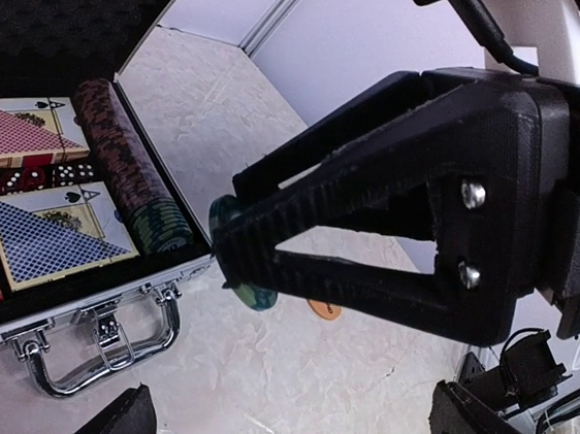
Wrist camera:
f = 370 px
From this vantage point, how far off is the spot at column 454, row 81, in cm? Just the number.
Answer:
9
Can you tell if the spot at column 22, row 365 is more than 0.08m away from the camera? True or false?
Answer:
True.
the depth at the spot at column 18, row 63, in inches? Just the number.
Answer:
9
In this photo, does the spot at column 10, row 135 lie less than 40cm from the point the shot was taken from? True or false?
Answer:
True.
